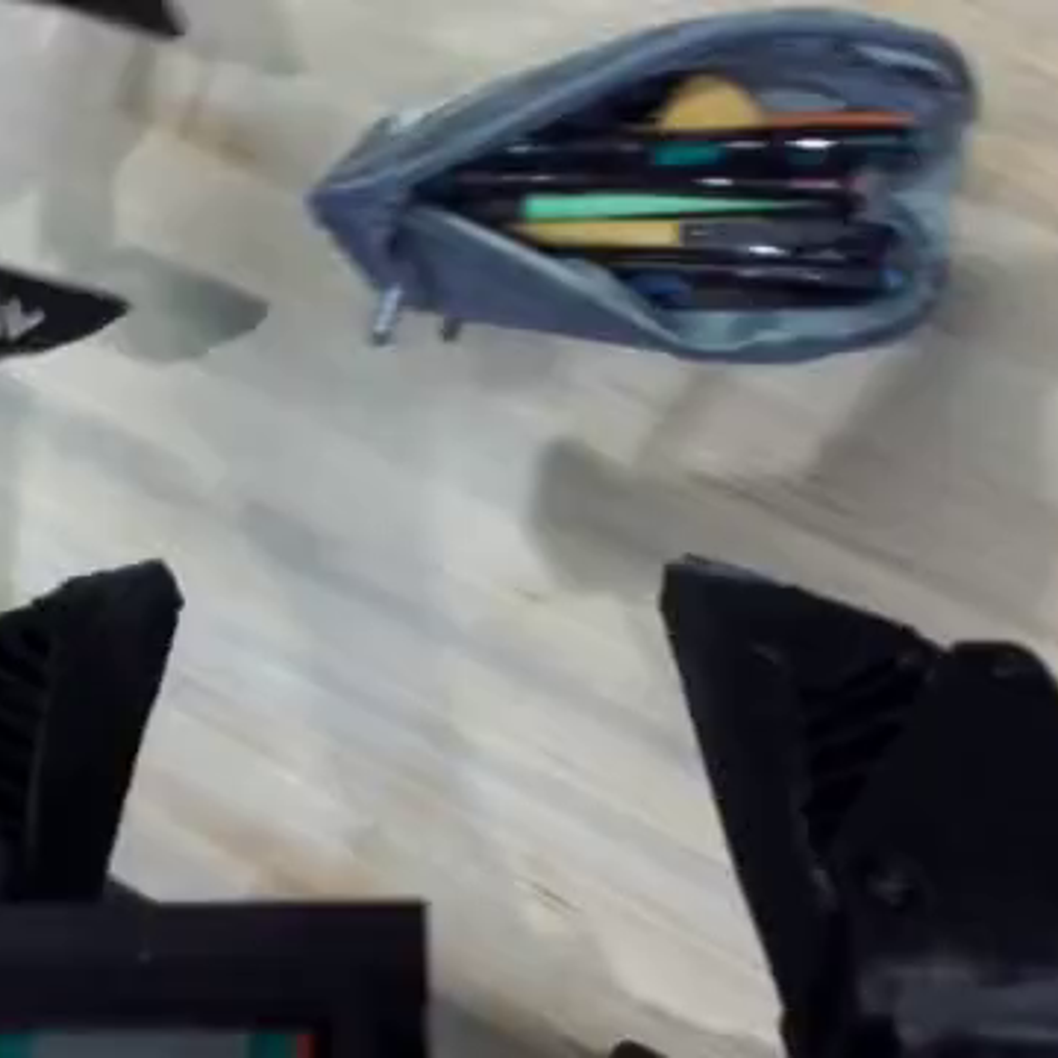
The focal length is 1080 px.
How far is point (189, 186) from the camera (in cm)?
49.2
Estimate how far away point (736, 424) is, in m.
0.433
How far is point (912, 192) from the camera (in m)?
0.373
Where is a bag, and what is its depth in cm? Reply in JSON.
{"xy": [818, 60], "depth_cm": 34.5}
